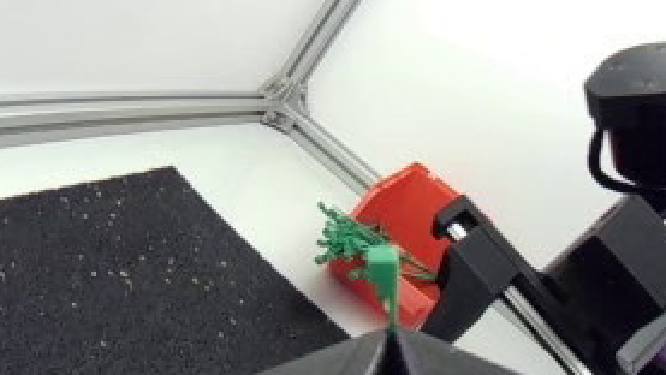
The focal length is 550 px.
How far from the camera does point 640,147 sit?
0.236 metres

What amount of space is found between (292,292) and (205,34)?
37.4cm

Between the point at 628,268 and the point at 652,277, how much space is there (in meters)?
0.010

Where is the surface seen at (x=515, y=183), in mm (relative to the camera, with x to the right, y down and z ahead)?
(290, -6, 834)

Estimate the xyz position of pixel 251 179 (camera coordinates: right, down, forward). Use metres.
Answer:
(-0.112, -0.012, 0.739)

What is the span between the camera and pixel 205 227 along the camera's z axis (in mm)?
562

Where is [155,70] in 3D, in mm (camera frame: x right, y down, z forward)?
(-234, -151, 676)

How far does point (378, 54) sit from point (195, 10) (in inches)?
13.67

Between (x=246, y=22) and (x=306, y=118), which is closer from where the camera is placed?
(x=246, y=22)

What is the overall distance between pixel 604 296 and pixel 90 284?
1.201 ft

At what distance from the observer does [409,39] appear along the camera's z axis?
2.857 feet

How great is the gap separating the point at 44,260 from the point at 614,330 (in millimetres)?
396

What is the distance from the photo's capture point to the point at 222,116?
819 mm

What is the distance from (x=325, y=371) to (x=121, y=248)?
0.428m

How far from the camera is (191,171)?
0.662 m

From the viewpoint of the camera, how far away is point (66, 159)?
52.9cm

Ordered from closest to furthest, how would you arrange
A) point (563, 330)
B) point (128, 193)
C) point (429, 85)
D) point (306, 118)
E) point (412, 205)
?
point (563, 330), point (128, 193), point (412, 205), point (429, 85), point (306, 118)

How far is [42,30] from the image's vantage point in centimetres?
48.1

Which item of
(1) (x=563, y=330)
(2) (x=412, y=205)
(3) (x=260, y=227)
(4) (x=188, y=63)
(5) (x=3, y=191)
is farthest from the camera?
(2) (x=412, y=205)

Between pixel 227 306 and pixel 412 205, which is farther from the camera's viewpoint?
pixel 412 205

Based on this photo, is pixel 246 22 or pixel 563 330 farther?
pixel 246 22

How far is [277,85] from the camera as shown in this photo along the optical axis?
934 mm

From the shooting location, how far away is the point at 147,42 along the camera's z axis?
0.629 metres
